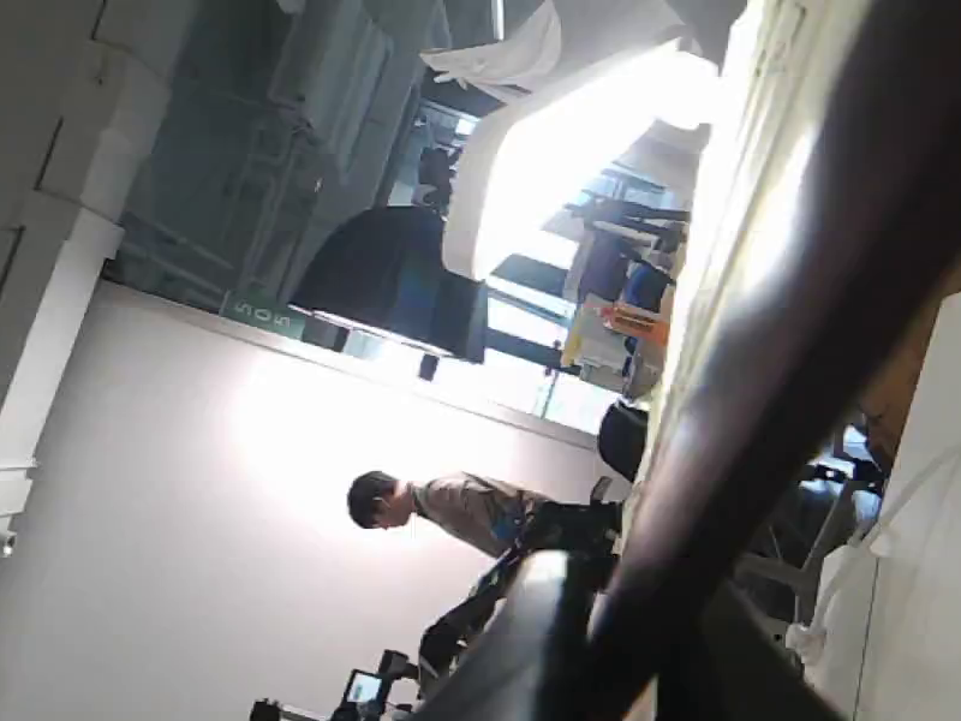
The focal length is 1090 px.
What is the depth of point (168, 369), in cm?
433.1
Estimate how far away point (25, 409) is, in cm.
392.2
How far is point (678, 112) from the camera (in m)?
0.465
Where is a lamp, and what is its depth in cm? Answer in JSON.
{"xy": [380, 290], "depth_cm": 375.0}
